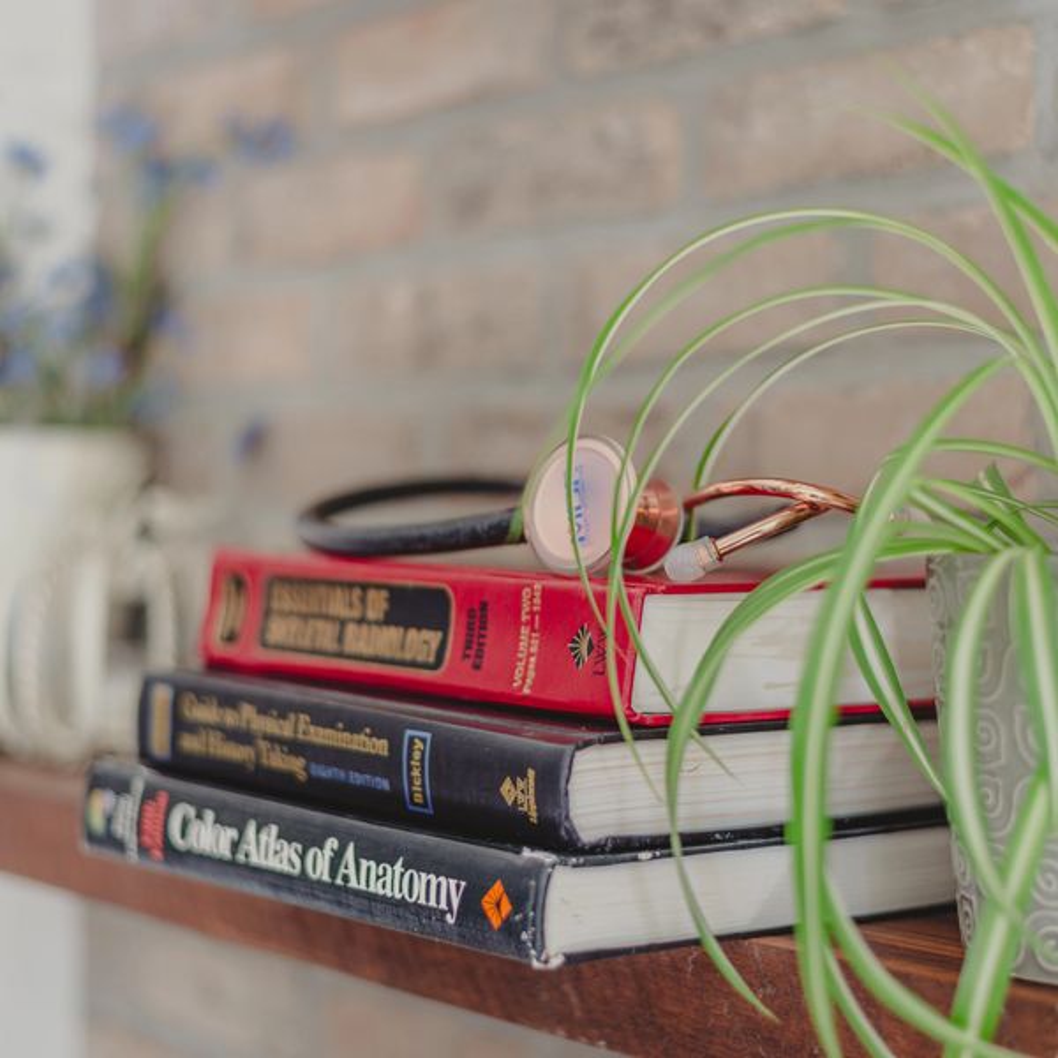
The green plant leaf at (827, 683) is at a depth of 72 cm.
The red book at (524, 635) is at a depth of 93 cm.
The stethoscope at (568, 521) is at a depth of 90 cm.
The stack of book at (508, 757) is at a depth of 89 cm.
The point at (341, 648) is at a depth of 101 cm.
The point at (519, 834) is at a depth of 89 cm.
